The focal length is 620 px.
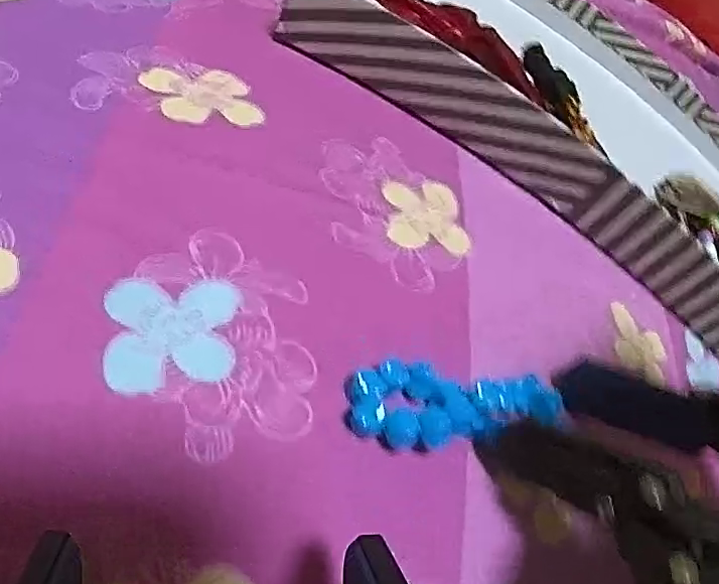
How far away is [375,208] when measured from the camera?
0.706 feet

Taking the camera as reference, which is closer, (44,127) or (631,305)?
(44,127)

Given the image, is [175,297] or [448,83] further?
[448,83]

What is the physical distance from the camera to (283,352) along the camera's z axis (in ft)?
0.546

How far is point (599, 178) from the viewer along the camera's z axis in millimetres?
244

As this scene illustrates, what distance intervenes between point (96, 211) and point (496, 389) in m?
0.129

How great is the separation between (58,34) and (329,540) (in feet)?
0.669

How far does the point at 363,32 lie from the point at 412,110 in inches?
1.53

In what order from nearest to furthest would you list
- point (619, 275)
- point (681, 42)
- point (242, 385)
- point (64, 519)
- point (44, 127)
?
point (64, 519), point (242, 385), point (44, 127), point (619, 275), point (681, 42)

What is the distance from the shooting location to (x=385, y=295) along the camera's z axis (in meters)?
0.194

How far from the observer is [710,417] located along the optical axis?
170 mm

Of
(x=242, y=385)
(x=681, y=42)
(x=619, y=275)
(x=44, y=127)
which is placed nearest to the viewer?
(x=242, y=385)

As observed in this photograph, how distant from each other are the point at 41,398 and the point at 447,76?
192mm

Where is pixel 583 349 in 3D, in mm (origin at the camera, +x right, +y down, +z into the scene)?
(86, 19, 226)

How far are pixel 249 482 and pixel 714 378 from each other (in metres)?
0.239

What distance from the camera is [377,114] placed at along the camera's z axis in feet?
0.822

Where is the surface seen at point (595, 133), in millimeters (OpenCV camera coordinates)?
(141, -95, 339)

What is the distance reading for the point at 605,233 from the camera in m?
0.261

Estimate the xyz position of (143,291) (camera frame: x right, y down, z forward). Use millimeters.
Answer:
(-57, -1, 158)

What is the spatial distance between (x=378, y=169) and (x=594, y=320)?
0.103 metres

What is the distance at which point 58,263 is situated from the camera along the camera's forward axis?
5.99 inches

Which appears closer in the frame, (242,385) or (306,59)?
(242,385)

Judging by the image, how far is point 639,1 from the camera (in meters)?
0.636
